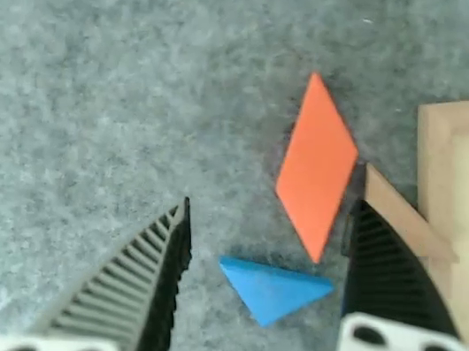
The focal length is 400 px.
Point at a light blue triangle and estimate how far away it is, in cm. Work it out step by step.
Location: (273, 292)
Endpoints: (265, 325), (278, 268)
Size in pixels = sqrt((278 - 265)**2 + (325 - 268)**2) = 58 px
Actual size ~ 2.3 cm
Distance from the camera = focal length * actual size / size in pixels = 400 * 2.3 / 58 = 15.9 cm
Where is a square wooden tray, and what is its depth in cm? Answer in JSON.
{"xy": [466, 137], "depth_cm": 14.8}
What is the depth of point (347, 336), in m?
0.072
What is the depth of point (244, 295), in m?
0.153
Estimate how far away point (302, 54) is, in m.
0.146
